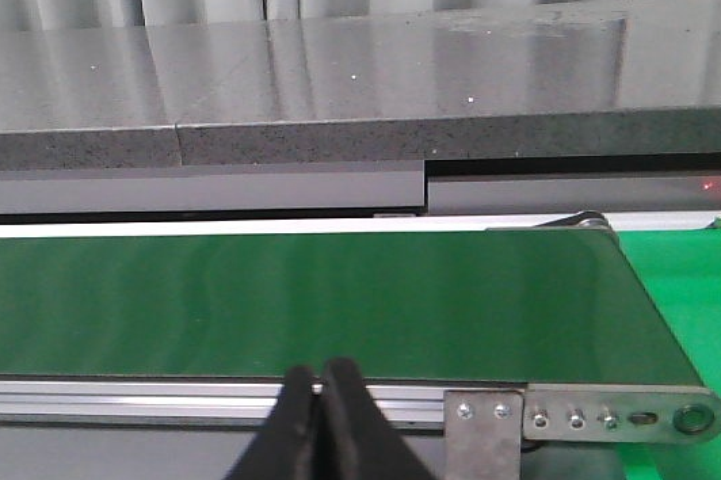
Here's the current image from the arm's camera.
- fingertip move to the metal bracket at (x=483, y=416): 7.0 centimeters right, 10.4 centimeters down and 14.1 centimeters forward
